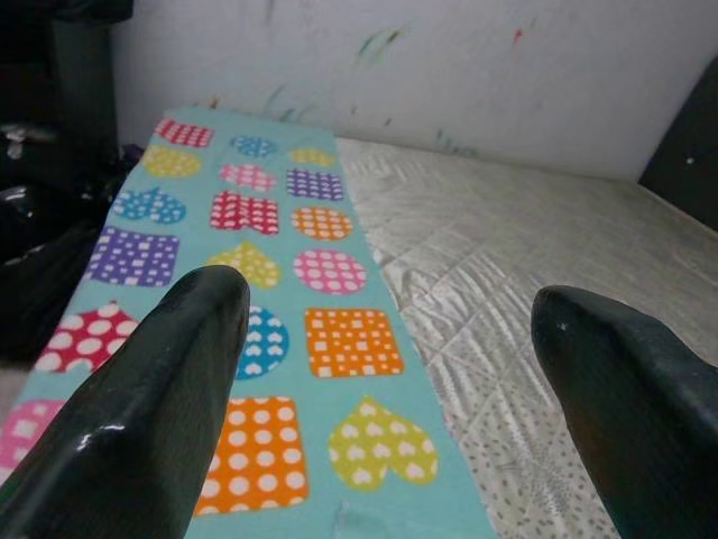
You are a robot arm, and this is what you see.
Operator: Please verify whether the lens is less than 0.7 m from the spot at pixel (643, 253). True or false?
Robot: false
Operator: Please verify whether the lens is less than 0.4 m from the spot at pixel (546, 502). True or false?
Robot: false
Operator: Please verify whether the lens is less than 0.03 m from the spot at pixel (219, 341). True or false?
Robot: false
